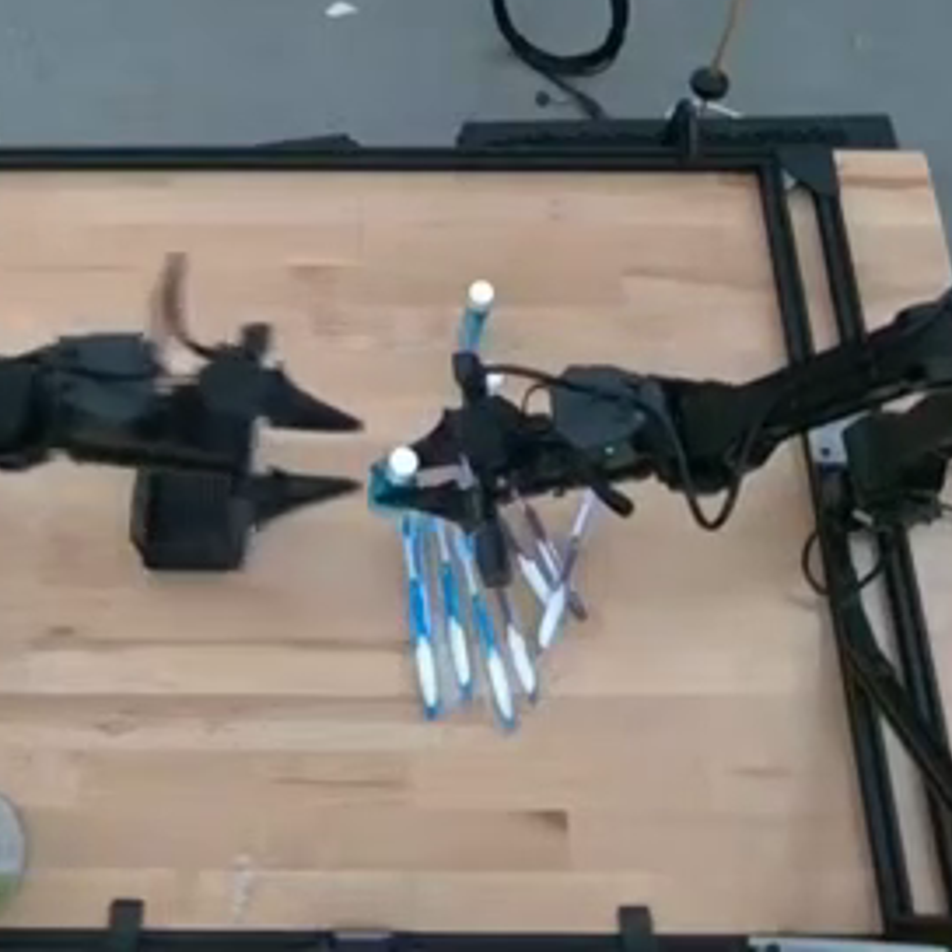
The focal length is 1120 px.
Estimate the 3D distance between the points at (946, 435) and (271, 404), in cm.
49.5
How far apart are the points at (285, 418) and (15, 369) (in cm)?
20.2
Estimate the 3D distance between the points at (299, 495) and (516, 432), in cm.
16.0
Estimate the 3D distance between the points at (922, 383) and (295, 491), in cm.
41.2
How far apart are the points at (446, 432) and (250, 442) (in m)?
0.149
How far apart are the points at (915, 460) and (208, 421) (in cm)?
54.5
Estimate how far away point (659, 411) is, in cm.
75.0
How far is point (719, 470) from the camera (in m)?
0.811
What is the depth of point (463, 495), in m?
0.832
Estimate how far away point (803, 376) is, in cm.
75.5
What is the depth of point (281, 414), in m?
0.845
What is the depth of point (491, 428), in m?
0.782
